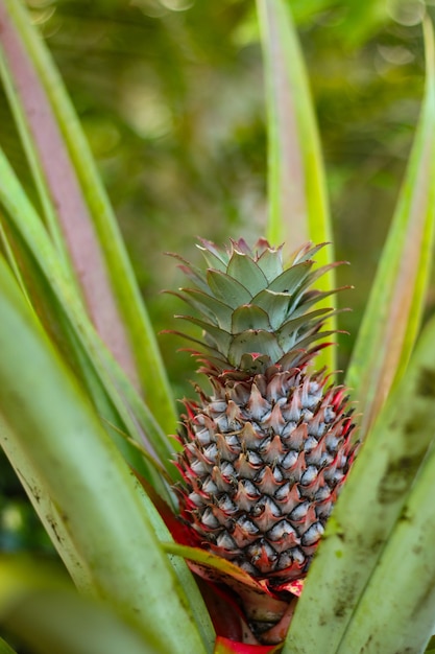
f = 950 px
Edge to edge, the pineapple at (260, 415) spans 8.8 cm.
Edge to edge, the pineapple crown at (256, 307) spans 8.6 cm.
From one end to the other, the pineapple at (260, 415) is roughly 18.5 cm.
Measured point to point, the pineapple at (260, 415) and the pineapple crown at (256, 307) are 5.8 cm apart.
